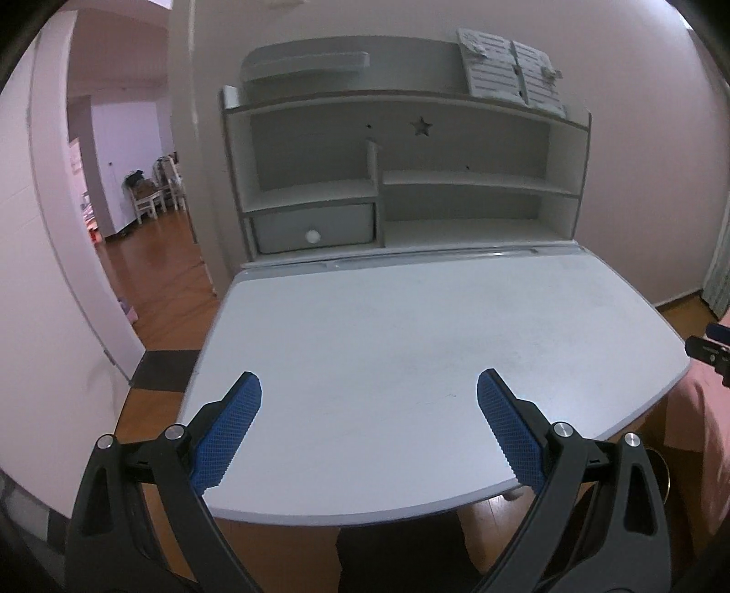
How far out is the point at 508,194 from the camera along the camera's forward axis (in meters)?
0.64

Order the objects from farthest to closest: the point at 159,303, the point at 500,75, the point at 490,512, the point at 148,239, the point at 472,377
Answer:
the point at 148,239
the point at 159,303
the point at 490,512
the point at 500,75
the point at 472,377

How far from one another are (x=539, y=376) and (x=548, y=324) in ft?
0.34

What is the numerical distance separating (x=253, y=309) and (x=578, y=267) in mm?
622

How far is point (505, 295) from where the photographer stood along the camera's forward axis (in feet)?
1.30

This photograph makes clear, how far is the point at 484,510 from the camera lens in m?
0.61

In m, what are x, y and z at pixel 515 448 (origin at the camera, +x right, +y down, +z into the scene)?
(0.048, 0.049, 0.072)

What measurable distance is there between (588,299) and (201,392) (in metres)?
0.60

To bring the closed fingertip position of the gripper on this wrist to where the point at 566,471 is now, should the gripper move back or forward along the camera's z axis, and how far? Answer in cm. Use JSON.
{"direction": "back", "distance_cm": 8.3}

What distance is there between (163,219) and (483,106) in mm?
4547

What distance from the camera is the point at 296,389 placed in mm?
280

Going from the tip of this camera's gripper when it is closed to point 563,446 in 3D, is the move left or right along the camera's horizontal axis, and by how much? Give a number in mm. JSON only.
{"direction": "right", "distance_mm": 56}

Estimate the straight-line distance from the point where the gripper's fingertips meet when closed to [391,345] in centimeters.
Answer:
20.1

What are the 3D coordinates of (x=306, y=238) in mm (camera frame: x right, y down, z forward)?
(-112, -108, 508)

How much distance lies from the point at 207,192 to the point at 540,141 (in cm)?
86.7

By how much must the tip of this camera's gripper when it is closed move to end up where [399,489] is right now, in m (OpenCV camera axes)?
(0.027, 0.124, 0.059)

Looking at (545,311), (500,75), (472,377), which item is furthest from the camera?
(500,75)

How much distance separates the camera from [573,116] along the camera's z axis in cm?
42.2

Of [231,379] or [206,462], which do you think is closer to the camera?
[206,462]

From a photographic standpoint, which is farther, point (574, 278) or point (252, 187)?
point (252, 187)

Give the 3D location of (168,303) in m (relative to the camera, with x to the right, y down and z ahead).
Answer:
(-1.363, 0.052, 1.575)

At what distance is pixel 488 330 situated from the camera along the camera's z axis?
0.34 m

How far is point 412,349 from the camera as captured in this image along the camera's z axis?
1.056 feet

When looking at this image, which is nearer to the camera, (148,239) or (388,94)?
(388,94)

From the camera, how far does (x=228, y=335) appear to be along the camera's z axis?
1.151 feet

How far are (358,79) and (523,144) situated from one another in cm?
43.6

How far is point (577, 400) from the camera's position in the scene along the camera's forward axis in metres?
0.23
